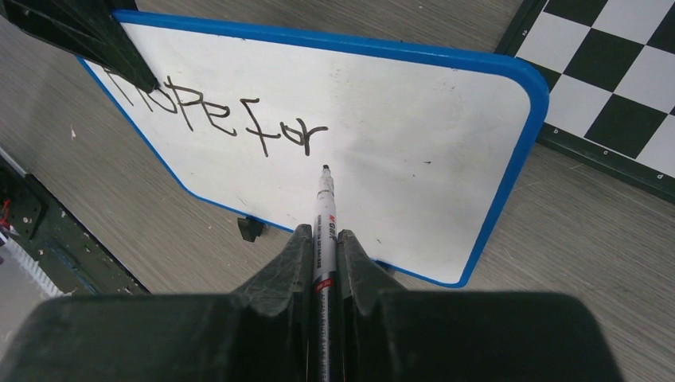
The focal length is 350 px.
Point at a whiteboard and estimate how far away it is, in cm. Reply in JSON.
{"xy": [282, 101], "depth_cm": 19.6}
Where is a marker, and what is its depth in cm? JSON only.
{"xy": [326, 368], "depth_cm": 8.5}
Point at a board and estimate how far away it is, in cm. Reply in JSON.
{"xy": [596, 44], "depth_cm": 24.4}
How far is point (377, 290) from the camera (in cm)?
8.2
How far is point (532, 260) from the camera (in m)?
0.283
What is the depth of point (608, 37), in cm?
24.1
